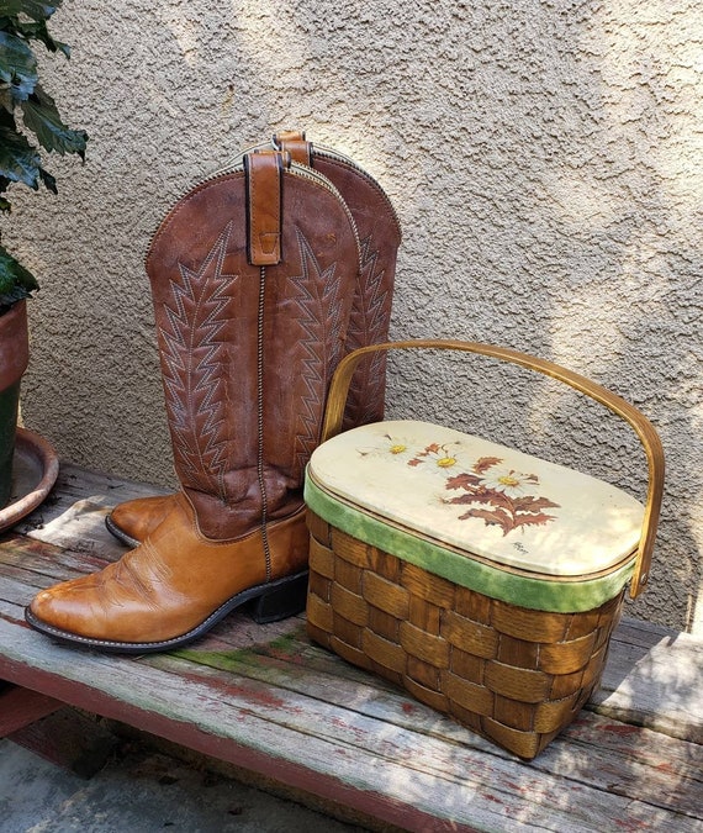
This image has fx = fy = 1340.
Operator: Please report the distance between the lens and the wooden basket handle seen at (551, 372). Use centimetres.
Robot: 104.1 cm
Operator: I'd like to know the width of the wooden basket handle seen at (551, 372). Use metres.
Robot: 0.255 m
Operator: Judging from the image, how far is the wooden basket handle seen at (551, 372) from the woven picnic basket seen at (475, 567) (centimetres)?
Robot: 16.5 cm
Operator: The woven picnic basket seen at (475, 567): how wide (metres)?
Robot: 0.280 m
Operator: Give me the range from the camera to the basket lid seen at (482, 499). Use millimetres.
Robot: 1060 mm
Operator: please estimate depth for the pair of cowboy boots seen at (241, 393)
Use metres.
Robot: 1.133 m
